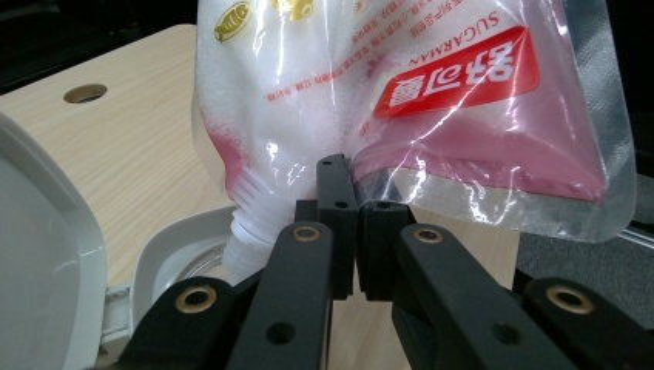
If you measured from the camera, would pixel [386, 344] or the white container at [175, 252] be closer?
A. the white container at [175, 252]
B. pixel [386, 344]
A.
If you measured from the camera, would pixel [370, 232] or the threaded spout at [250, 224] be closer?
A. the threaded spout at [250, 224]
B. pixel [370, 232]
B.
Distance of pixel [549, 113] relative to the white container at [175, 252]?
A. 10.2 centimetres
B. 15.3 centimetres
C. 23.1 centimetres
B.
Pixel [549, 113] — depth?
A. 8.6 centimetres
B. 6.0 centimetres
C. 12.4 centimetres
A.
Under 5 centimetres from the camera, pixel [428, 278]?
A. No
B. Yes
A.
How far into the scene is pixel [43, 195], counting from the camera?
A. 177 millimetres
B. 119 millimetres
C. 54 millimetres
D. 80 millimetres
B.
